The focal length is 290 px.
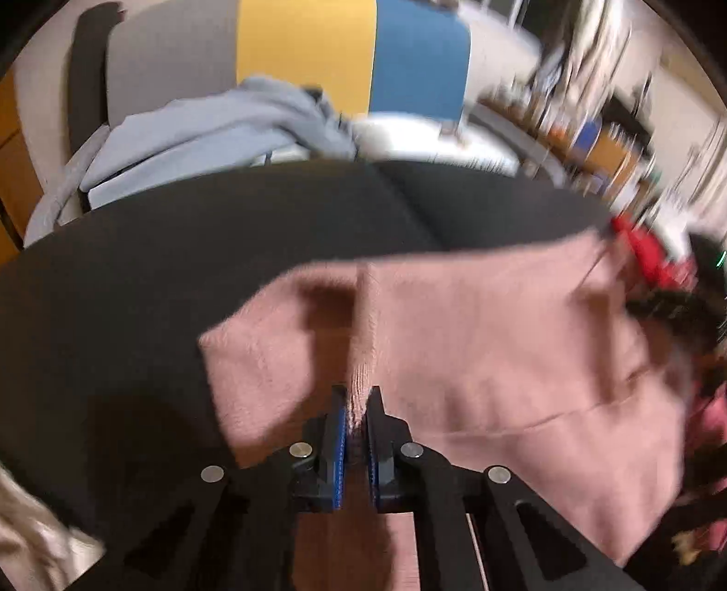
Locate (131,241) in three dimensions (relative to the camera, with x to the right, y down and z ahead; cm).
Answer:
(-22.6, -5.8, 20.7)

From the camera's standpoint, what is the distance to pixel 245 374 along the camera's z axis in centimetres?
14.5

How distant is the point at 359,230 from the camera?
258 mm

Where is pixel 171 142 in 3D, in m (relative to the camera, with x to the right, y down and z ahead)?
(-0.369, -0.309, 0.405)

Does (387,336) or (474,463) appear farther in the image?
(387,336)

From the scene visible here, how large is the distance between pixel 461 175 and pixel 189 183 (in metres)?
0.36

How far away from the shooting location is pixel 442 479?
0.198ft

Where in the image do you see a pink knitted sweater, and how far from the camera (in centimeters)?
[476,347], 17.3 centimeters

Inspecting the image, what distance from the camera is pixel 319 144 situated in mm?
557

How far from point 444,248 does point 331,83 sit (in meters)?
0.69

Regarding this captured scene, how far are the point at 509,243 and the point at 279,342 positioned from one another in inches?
10.75

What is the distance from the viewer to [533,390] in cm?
16.0

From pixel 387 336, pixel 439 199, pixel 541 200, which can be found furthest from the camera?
pixel 541 200

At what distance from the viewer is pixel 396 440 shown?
0.270ft

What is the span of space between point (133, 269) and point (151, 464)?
0.543ft

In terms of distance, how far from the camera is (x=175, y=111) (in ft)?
1.46

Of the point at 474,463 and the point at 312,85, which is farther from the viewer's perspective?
the point at 312,85

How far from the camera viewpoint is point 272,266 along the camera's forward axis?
0.21 meters
